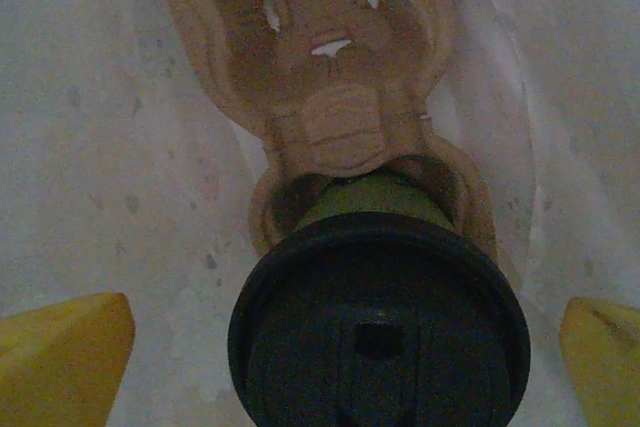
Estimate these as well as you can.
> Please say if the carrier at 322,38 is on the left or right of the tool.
left
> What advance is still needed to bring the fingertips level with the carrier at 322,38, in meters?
0.146 m
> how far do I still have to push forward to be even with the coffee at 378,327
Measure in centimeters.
1.0 cm
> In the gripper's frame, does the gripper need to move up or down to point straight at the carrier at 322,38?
up
